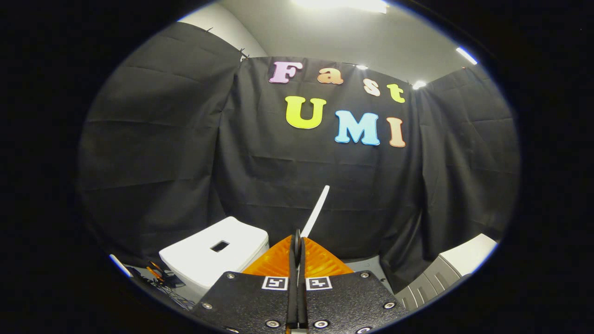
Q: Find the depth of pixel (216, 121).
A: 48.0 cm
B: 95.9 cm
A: B
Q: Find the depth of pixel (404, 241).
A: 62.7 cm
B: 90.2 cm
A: B
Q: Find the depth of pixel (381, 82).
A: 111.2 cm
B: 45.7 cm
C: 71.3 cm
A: A
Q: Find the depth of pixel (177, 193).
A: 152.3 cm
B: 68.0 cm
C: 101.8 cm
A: B
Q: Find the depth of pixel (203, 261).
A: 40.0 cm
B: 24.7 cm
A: B
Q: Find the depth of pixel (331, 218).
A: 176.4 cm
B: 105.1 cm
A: B
